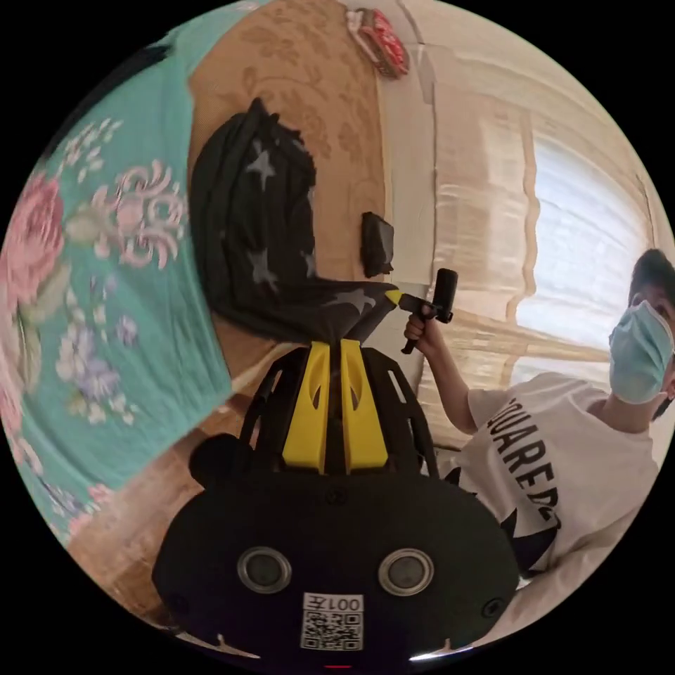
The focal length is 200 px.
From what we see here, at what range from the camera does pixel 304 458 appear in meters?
0.062

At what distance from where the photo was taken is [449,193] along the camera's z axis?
69.1 centimetres

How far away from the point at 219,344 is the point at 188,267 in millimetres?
97

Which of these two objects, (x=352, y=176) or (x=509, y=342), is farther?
(x=509, y=342)

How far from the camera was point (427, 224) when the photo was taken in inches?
31.52

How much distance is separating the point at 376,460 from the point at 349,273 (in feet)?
1.751

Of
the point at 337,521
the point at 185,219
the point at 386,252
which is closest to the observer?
the point at 337,521

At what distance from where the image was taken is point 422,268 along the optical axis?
909 millimetres

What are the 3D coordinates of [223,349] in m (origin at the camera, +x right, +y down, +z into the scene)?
(-0.148, 0.007, 0.227)

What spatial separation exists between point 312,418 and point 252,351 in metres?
0.231

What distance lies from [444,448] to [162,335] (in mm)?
2014

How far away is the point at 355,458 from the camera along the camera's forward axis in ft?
0.205

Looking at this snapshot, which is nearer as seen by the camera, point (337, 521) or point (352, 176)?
point (337, 521)

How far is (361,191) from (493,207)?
2.326 ft

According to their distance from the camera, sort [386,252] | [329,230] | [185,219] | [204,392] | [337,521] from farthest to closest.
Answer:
[386,252] > [329,230] > [204,392] > [185,219] > [337,521]

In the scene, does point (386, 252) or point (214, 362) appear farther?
point (386, 252)

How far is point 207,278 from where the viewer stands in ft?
0.606

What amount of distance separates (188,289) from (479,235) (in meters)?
1.116

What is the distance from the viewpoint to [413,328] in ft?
1.364

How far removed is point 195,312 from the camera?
18.0cm

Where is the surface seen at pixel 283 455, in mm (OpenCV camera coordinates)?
(-20, 39, 62)

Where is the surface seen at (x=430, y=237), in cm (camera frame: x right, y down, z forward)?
(43.8, -51.8, 82.5)

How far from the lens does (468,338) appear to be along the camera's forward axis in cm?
98.0
